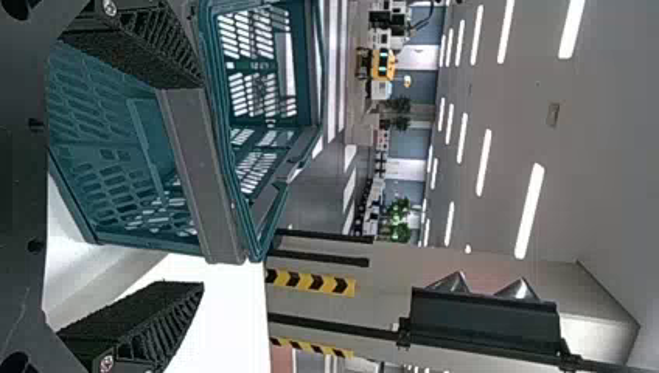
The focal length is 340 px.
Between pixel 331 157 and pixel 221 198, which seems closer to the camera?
pixel 221 198

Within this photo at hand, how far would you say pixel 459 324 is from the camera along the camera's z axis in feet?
5.616

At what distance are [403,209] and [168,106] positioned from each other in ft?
35.970

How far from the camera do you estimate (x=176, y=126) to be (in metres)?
0.220

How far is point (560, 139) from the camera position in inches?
135.92

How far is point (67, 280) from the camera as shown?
0.300m

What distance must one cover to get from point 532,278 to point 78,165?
313.0 cm

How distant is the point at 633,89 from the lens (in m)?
2.453

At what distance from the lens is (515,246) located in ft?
14.389

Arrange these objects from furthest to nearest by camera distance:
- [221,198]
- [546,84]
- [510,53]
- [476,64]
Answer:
1. [476,64]
2. [510,53]
3. [546,84]
4. [221,198]

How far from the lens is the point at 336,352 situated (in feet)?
9.051

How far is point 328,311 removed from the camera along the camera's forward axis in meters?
2.679

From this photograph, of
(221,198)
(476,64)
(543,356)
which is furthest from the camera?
(476,64)

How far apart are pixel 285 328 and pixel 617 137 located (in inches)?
119.57

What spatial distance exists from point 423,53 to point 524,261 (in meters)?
11.217

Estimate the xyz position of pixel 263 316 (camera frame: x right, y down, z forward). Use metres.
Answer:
(-0.155, 0.309, 0.789)

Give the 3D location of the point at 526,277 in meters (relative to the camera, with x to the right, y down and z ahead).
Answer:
(1.595, 0.752, 2.716)

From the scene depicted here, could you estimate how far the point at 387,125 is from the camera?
13.272m

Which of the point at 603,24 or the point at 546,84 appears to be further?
the point at 546,84

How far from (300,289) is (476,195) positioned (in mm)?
4935

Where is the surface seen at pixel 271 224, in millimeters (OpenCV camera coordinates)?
(-56, 38, 327)

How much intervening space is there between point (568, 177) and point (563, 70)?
117.6 cm

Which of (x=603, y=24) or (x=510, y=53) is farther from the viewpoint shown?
(x=510, y=53)
